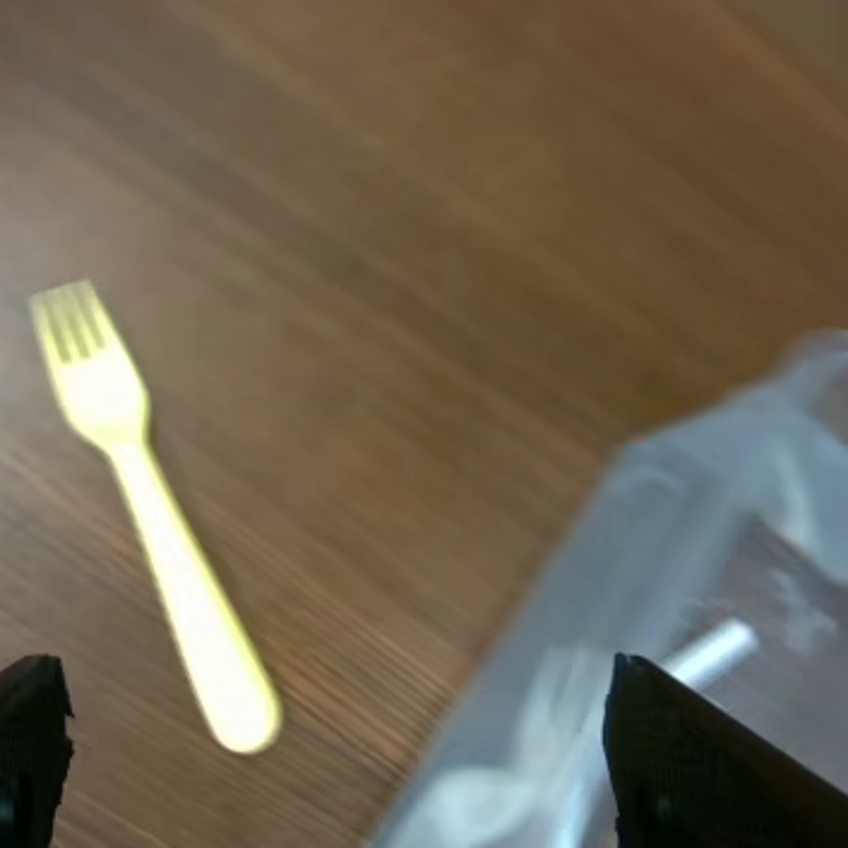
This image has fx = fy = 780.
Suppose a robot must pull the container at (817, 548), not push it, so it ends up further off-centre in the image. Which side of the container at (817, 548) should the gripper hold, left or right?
right

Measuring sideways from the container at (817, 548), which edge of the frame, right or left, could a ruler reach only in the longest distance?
left

